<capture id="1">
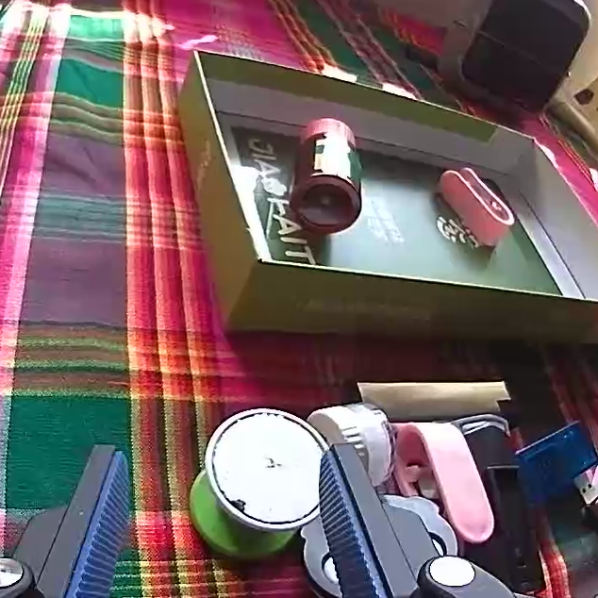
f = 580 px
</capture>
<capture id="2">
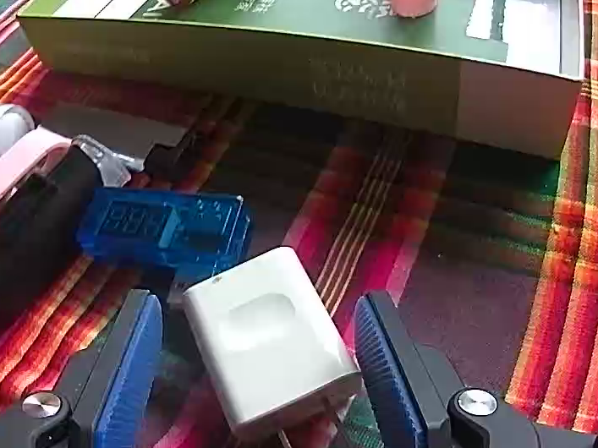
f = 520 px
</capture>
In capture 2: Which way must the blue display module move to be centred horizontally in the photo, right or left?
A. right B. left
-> A. right
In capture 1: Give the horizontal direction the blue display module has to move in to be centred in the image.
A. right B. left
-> B. left
